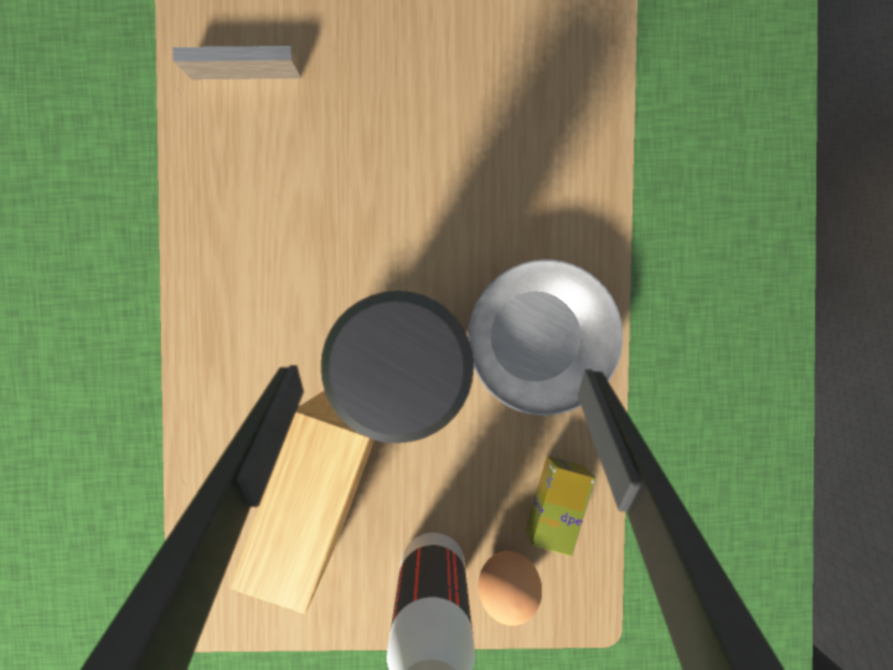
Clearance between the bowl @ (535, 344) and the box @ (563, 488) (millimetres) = 34
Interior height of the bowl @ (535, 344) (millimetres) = 25
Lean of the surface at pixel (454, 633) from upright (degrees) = 22
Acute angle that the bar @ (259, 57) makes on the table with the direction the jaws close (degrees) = 2
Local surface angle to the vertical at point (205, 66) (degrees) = 3
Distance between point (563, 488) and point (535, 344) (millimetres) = 92
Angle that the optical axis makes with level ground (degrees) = 87
